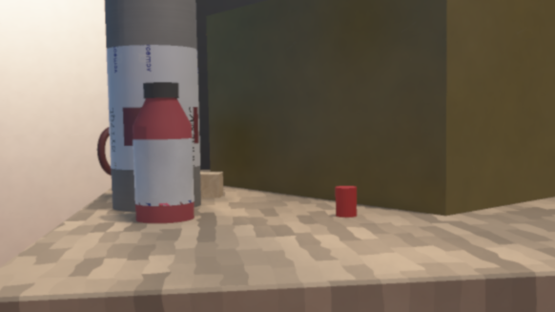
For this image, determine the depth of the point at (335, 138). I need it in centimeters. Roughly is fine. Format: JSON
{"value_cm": 64}
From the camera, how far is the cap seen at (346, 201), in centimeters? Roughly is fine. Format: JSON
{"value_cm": 53}
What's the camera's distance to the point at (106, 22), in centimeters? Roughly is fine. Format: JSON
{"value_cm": 60}
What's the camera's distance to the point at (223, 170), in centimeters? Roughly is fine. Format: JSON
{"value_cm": 81}
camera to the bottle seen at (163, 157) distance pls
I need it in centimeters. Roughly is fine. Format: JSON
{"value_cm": 52}
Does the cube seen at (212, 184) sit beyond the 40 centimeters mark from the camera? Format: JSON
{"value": true}
